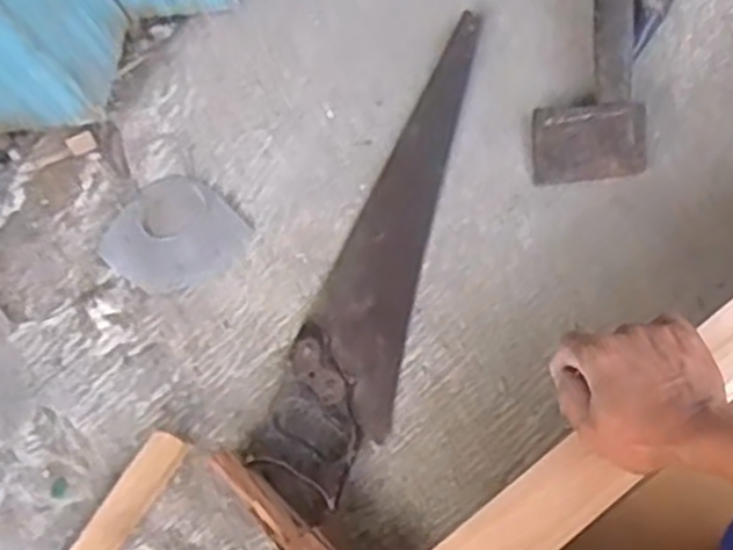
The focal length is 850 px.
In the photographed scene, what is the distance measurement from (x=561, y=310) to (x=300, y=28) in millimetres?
397

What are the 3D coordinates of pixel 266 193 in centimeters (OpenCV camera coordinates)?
(-8.7, -7.2, 87.9)

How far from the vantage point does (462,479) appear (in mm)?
749

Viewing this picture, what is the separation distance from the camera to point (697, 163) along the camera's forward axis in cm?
80.0

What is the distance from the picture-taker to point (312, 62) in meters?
0.92

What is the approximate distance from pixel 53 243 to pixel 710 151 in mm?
650

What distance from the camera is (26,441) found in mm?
870

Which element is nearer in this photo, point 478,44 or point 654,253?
point 654,253

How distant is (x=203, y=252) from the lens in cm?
88.0

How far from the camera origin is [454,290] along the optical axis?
0.81 m

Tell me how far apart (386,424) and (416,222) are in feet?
0.64

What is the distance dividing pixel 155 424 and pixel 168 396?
0.03 m

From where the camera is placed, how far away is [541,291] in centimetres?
78.7

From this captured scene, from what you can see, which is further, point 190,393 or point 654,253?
point 190,393

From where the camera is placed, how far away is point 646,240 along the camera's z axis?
0.78m

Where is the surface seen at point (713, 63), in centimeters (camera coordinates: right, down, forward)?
(34.8, -21.2, 83.4)

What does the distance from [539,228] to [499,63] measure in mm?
175

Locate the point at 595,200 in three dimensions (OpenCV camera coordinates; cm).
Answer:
(22.1, -7.2, 80.6)

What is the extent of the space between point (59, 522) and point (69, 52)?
42.6 centimetres

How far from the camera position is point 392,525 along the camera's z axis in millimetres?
762
